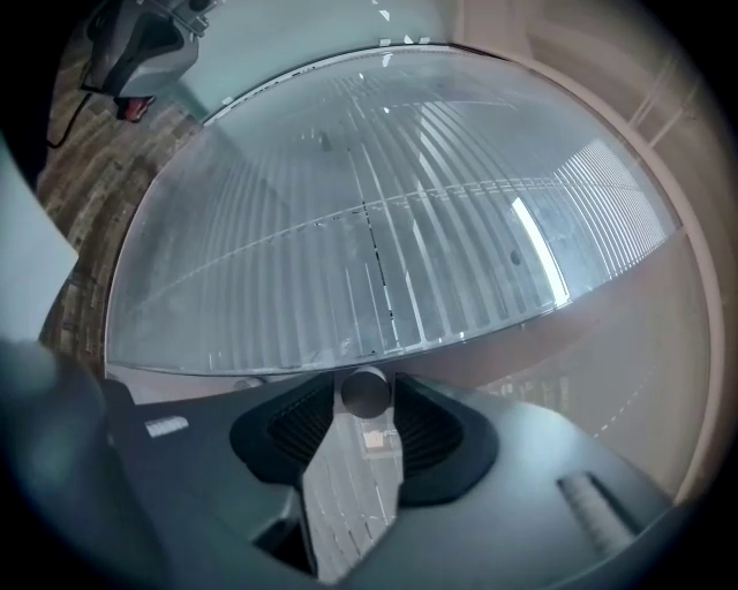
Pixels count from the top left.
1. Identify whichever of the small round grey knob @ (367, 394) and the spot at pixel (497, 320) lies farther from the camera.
the spot at pixel (497, 320)
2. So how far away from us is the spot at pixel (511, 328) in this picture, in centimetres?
10.2 centimetres
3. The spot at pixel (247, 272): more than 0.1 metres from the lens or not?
yep
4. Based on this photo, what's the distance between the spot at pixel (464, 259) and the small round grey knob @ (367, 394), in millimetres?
131 millimetres
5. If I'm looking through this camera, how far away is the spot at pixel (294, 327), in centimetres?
15.2 centimetres
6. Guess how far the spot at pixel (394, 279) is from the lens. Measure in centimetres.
14.9 centimetres
